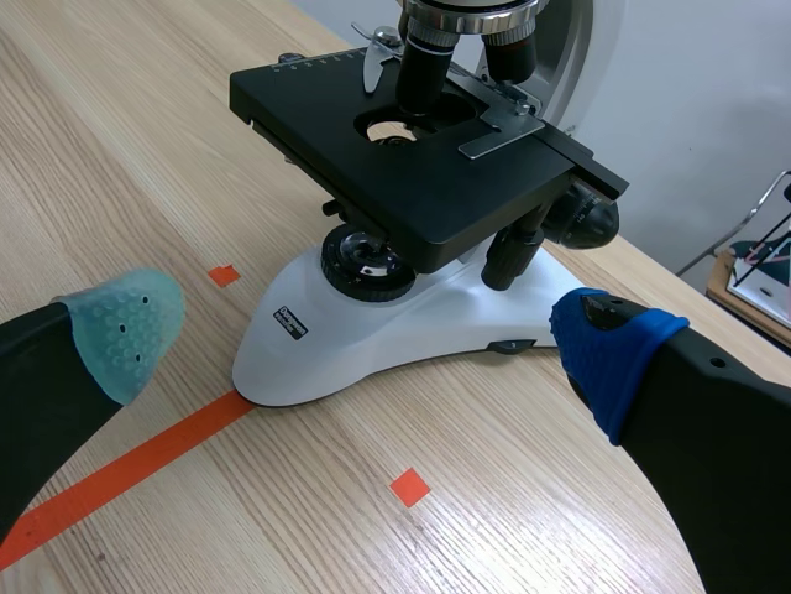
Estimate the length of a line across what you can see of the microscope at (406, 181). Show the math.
True size ≈ 22.0 cm
Endpoints: (373, 33), (446, 354)
Apparent size = √((446 - 373)² + (354 - 33)²) = 329 px
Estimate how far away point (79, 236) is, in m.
0.375
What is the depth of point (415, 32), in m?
0.206
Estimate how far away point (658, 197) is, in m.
1.336
